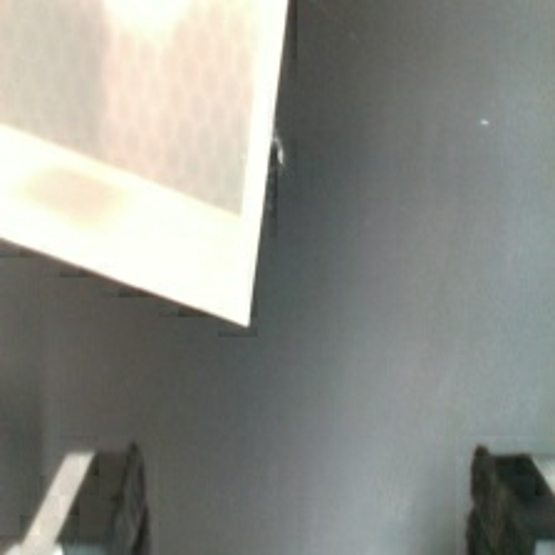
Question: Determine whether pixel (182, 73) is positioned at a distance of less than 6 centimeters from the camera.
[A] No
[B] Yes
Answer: A

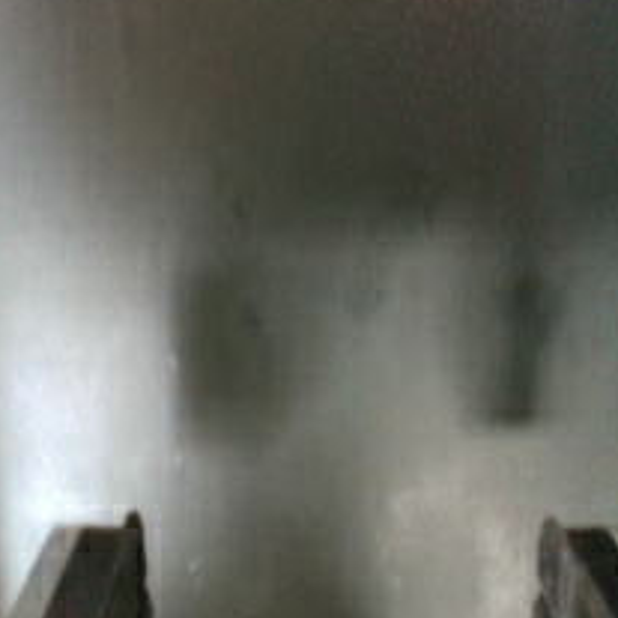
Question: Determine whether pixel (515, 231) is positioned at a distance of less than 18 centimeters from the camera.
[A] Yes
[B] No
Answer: A

